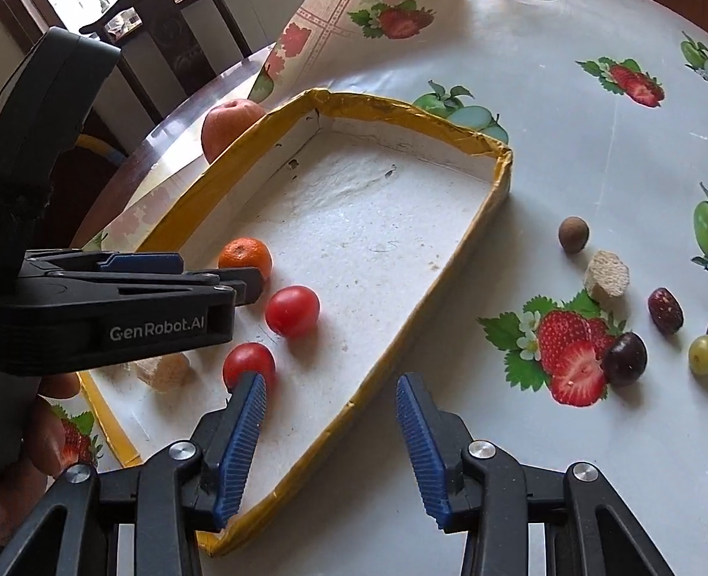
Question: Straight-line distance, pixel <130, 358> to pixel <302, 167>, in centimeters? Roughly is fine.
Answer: approx 24 cm

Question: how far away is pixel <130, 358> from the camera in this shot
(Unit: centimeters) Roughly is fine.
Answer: Its depth is about 9 cm.

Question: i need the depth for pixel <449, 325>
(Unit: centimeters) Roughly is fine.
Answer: Looks like 21 cm.

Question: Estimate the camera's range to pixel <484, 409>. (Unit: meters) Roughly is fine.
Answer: I'd estimate 0.18 m.

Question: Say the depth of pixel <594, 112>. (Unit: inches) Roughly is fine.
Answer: The depth is 9 in.

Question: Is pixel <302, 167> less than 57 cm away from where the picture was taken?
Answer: yep

